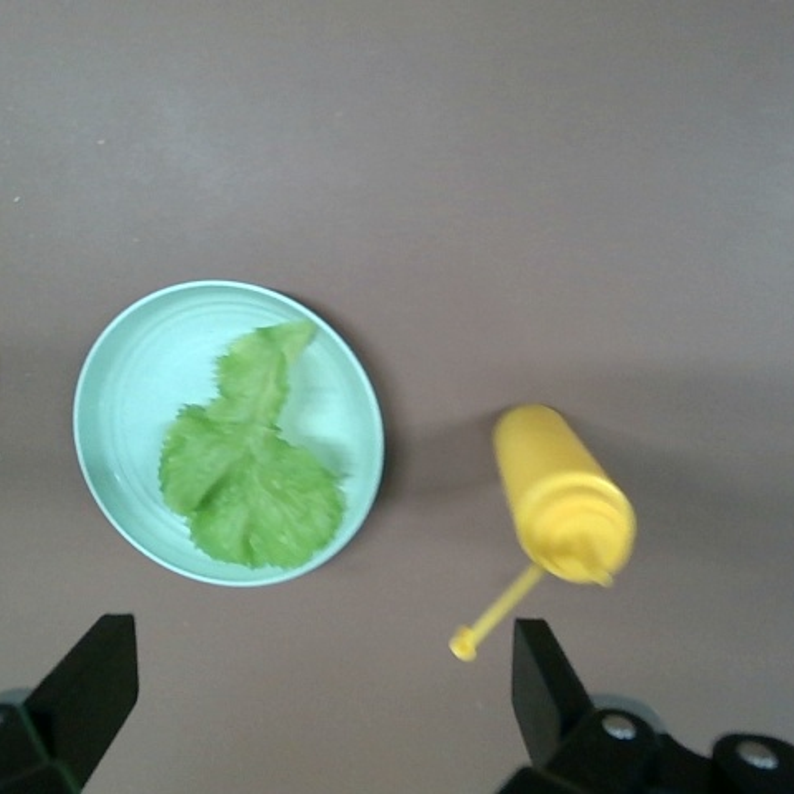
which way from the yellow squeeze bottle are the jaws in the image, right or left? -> Left.
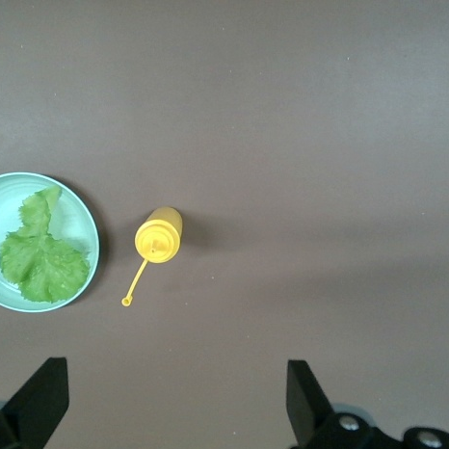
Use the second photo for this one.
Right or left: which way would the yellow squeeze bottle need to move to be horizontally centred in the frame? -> Right.
